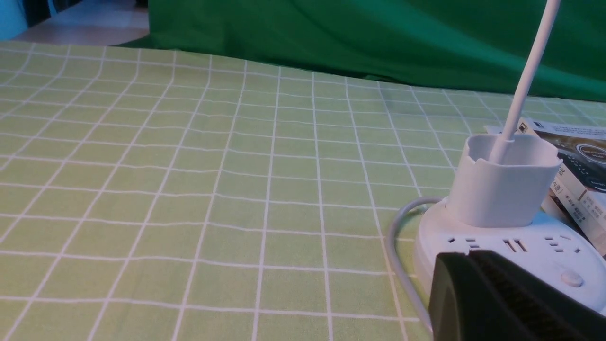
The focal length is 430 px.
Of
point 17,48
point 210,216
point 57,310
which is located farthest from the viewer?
point 17,48

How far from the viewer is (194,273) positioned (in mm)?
311

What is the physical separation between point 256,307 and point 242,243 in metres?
0.061

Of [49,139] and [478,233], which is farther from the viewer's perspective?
[49,139]

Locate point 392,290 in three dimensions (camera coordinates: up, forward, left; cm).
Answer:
(-8.3, 31.0, -6.4)

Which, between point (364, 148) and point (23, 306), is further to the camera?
point (364, 148)

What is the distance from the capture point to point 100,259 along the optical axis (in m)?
0.317

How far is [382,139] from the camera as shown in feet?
1.571

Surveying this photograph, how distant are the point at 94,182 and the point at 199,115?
0.486 feet

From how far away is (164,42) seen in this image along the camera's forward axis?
619 mm

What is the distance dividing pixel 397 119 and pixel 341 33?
157 mm

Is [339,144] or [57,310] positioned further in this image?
[339,144]

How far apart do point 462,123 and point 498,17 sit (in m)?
0.156

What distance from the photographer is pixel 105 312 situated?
0.281 metres

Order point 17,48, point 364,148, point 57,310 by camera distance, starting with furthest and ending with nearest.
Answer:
point 17,48
point 364,148
point 57,310

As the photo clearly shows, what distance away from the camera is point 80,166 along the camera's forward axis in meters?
0.405

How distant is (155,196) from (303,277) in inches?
6.13

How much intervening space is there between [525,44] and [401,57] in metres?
0.161

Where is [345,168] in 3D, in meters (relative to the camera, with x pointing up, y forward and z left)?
(0.007, 0.429, -0.041)

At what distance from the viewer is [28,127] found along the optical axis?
453mm

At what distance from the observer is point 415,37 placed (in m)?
0.568

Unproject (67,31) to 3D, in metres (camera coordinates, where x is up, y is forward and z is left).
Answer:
(0.231, 0.688, 0.380)

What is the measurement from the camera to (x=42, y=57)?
594 millimetres
